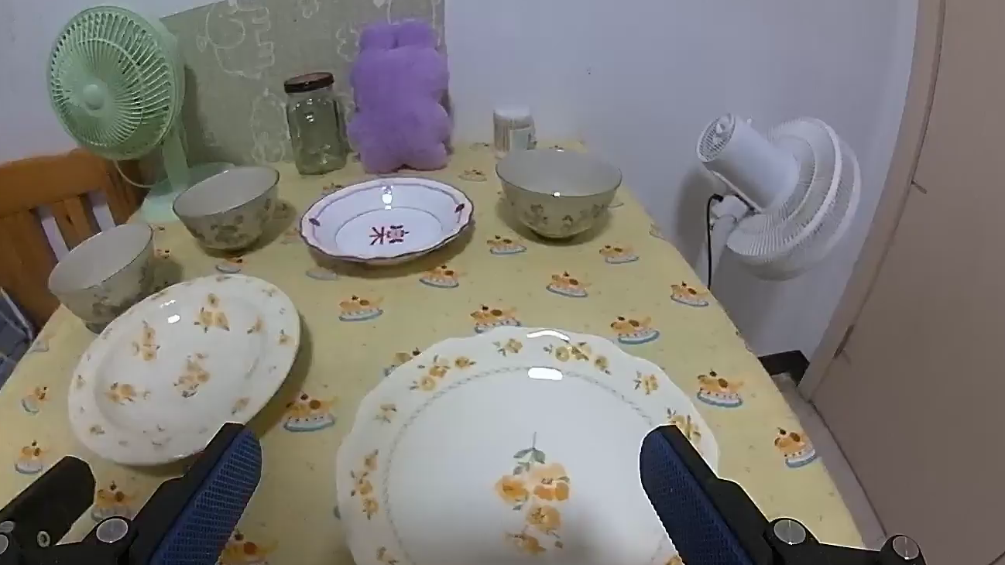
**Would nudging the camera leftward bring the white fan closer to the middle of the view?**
no

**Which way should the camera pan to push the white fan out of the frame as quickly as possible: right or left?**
left

